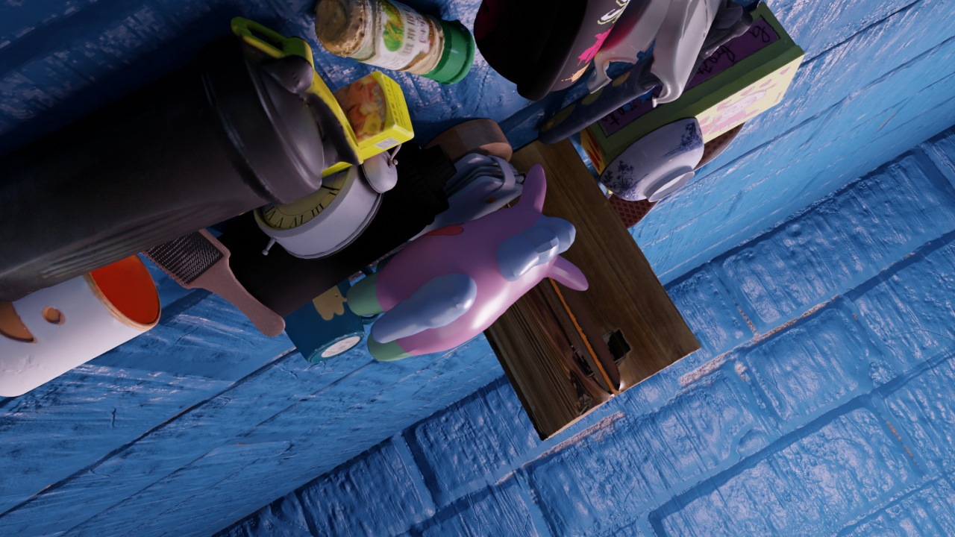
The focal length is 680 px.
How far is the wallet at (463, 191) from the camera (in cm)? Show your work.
Edge pixels: (413, 238), (521, 191)
True size parallel to the image plane ≈ 11.3 cm
Size in the image = √((521 − 413)² + (238 − 191)²) = 118 px
Depth = focal length × true size ÷ size in the image = 680 × 11.3 ÷ 118 = 65.1 cm
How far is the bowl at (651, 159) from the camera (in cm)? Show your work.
Edge pixels: (604, 186), (698, 123)
True size parallel to the image plane ≈ 11.5 cm
Size in the image = √((698 − 604)² + (186 − 123)²) = 113 px
Depth = focal length × true size ÷ size in the image = 680 × 11.5 ÷ 113 = 69.2 cm
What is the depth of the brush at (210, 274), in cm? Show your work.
Edge pixels: (173, 240), (282, 332)
True size parallel to the image plane ≈ 10.7 cm
Size in the image = √((282 − 173)² + (332 − 240)²) = 143 px
Depth = focal length × true size ÷ size in the image = 680 × 10.7 ÷ 143 = 50.9 cm
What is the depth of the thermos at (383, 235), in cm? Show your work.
Edge pixels: (230, 270), (454, 171)
True size parallel to the image plane ≈ 20.1 cm
Size in the image = √((454 − 230)² + (270 − 171)²) = 245 px
Depth = focal length × true size ÷ size in the image = 680 × 20.1 ÷ 245 = 55.8 cm
